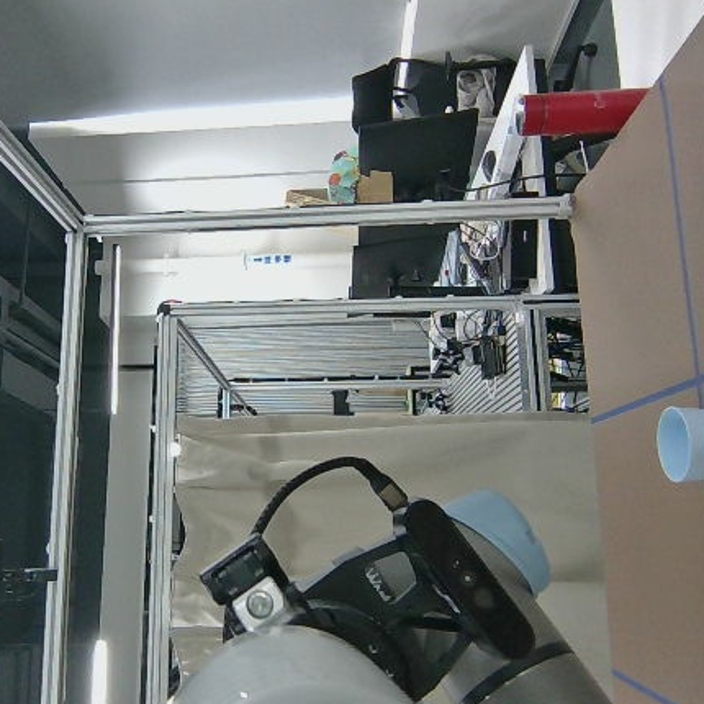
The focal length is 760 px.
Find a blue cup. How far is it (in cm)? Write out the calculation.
Position in the image: (683, 434)
Opposite edges: (686, 408), (688, 480)
Apparent size = sqrt((688 - 686)^2 + (480 - 408)^2) = 72 px
Physical size ≈ 7.0 cm
Depth = focal length * physical size / apparent size = 760 * 7.0 / 72 = 73.9 cm
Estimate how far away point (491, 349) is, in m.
2.131
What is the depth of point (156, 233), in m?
1.439
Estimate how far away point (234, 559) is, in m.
0.367
